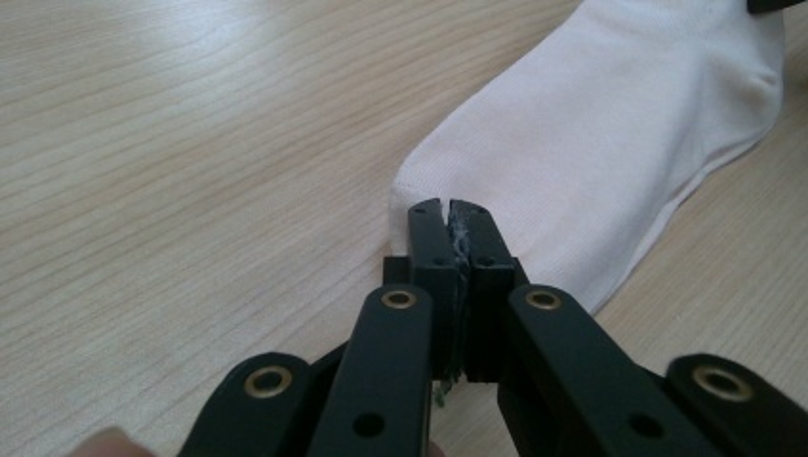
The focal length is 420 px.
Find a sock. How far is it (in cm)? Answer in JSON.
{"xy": [589, 138], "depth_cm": 13.9}
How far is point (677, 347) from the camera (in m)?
0.133
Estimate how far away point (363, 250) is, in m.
0.133
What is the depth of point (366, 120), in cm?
15.7
